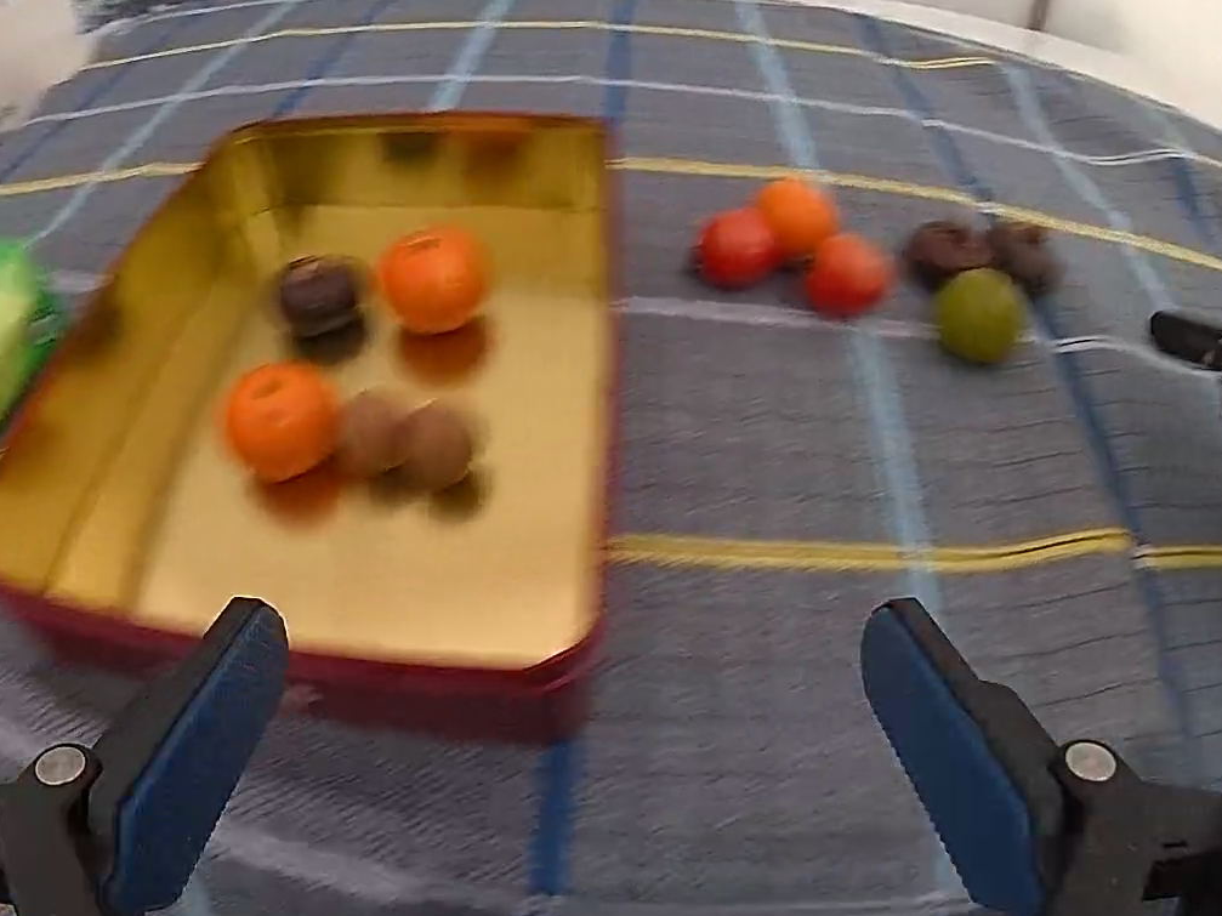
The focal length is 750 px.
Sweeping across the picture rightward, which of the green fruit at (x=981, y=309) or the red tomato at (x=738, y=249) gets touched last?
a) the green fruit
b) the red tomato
a

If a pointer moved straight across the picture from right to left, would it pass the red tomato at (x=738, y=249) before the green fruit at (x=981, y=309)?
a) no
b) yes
a

